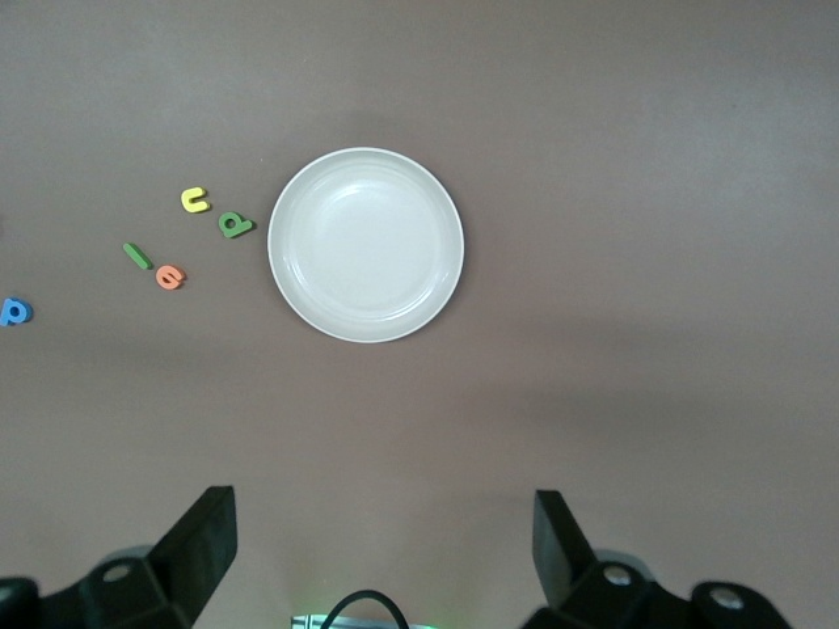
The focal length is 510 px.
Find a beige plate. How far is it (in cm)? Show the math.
Location: (365, 244)
Opposite edges: (295, 174), (436, 315)
Apparent size = sqrt((436 - 295)^2 + (315 - 174)^2) = 199 px
Actual size: about 20.1 cm
Distance from the camera = focal length * actual size / apparent size = 510 * 20.1 / 199 = 51.5 cm
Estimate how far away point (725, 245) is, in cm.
53.8
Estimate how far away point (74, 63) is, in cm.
49.5
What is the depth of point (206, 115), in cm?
50.7
